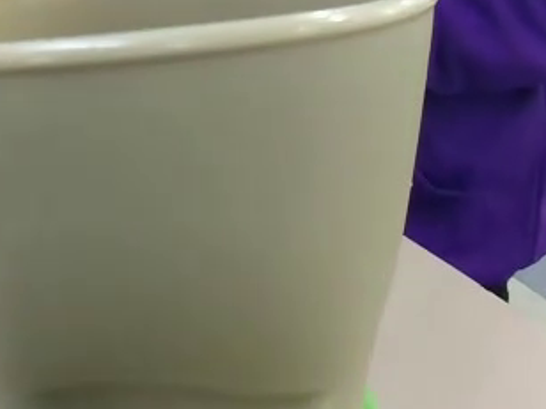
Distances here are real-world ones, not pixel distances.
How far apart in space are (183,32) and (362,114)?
0.80 inches

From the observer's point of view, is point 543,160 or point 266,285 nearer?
point 266,285

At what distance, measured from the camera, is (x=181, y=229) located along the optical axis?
0.061 m

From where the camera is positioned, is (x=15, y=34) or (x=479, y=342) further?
(x=479, y=342)

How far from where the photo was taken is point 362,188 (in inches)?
2.70

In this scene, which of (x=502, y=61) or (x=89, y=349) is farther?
(x=502, y=61)

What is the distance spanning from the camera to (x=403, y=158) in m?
0.074

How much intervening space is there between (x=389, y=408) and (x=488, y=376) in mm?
43

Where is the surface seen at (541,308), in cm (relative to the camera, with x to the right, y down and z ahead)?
(75.8, 28.0, 168.4)

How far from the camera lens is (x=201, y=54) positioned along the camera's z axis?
0.052 m

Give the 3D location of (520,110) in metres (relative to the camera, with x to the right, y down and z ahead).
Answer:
(0.197, -0.075, 0.482)

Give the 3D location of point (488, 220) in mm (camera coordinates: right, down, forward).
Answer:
(184, 12, 529)

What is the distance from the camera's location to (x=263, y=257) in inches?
2.59

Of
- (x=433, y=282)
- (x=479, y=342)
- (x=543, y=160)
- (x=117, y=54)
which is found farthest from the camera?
(x=543, y=160)

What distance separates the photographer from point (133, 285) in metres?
0.064

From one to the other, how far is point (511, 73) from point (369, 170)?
0.419 m

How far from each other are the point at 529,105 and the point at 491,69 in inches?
2.49

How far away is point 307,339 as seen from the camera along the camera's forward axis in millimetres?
76

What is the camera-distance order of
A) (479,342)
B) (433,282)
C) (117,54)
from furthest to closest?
(433,282) → (479,342) → (117,54)

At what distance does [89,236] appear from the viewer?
0.060 meters

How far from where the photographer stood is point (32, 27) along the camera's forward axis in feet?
0.344

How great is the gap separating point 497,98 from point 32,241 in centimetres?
47.0
